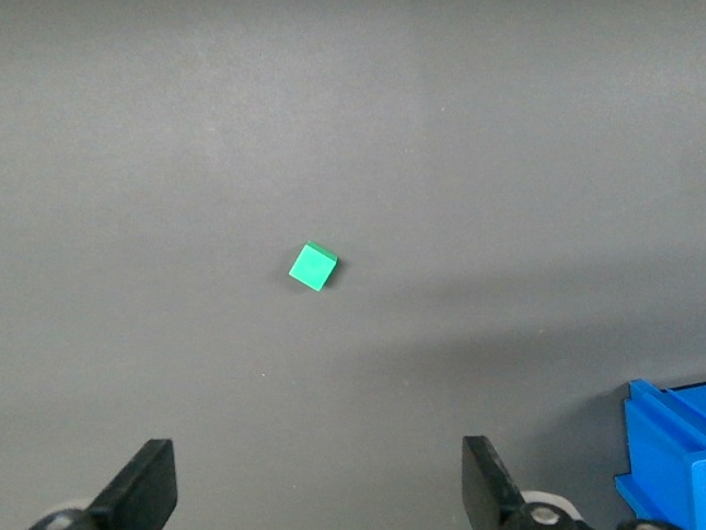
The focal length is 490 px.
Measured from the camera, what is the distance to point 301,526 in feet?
1.926

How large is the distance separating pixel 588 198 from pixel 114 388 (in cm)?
56.8

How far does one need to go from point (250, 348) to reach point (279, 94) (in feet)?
0.901

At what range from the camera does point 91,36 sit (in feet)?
1.635

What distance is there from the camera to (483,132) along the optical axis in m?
0.513

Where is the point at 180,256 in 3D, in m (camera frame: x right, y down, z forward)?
(-0.190, -0.009, 0.539)

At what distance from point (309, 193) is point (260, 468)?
12.92 inches

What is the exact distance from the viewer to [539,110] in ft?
1.668

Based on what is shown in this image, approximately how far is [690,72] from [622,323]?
266 mm

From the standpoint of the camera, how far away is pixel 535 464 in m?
0.571

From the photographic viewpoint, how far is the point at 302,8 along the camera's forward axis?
49.2cm

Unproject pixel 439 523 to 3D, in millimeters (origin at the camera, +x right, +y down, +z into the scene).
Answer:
(105, 314, 584)

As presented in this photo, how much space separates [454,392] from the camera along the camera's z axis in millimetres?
557

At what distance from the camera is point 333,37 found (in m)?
0.497

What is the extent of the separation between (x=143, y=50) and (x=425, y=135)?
11.74 inches

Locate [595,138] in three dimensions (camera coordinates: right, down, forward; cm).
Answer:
(25.1, -13.1, 51.2)

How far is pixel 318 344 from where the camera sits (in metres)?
0.552

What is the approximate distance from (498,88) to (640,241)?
225mm
